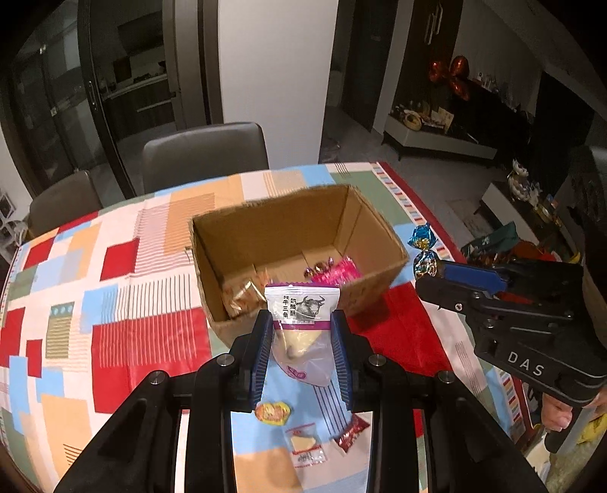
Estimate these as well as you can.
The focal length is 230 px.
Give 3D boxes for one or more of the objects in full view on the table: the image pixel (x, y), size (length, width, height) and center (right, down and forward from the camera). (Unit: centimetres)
1. red wrapped candy: [357, 425], [5.3, 3.0, 1.8], [6.5, 25.4, 23.8] cm

